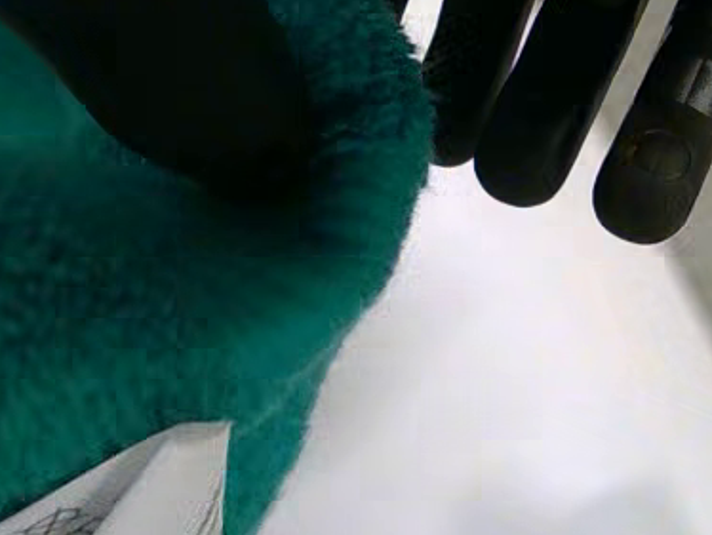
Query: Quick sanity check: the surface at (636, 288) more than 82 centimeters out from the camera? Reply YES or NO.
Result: NO.
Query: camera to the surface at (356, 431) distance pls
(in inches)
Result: 11.8
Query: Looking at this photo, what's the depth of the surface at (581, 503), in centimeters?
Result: 35.2
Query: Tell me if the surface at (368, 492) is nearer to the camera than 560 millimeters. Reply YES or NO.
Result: YES.
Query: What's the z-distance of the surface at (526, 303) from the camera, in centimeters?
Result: 38.4
